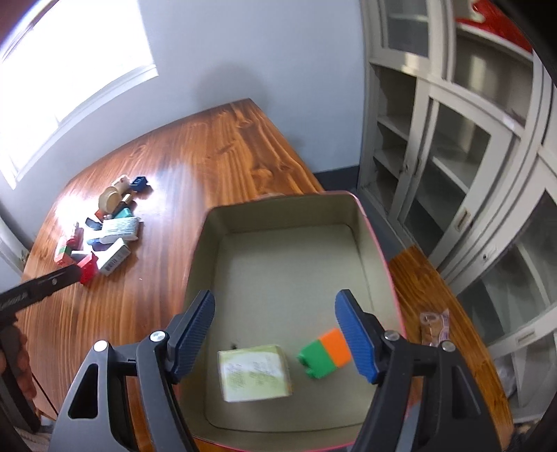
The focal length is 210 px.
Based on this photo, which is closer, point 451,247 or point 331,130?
point 451,247

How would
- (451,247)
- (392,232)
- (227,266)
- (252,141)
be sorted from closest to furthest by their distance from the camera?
(227,266) < (252,141) < (451,247) < (392,232)

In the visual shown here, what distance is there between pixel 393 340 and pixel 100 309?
14.59 inches

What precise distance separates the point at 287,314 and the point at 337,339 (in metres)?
0.066

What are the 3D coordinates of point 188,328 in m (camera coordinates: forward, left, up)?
(0.080, 0.036, -0.038)

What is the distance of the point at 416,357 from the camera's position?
6.1 cm

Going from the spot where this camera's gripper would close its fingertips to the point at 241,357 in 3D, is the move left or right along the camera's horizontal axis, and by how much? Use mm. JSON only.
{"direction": "left", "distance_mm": 27}

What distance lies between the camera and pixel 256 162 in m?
0.400

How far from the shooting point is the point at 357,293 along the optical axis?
216 millimetres

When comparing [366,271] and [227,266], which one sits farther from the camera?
[227,266]

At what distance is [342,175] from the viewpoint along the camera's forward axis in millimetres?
1292

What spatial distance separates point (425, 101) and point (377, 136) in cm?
53.7

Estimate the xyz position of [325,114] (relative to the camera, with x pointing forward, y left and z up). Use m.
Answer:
(0.939, -0.259, 0.625)

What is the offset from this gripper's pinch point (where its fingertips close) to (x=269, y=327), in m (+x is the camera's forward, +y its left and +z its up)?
(0.078, 0.006, -0.056)

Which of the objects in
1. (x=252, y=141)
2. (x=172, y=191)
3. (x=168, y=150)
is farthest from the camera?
(x=168, y=150)

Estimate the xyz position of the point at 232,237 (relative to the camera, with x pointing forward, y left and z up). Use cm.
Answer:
(28.4, 5.6, 0.0)

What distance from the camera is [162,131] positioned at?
658 millimetres

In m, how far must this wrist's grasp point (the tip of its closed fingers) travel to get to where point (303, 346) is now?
0.097

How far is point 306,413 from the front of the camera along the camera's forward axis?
0.481 ft

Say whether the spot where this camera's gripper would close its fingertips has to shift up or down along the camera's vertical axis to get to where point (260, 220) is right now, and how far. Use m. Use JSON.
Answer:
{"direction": "up", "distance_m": 0.058}

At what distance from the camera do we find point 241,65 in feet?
2.186

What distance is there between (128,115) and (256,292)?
0.958m

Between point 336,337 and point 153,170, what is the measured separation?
534 mm

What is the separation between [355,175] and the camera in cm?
131.0

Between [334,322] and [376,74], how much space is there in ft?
3.784

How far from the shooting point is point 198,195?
1.186ft

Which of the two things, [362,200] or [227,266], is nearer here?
[227,266]
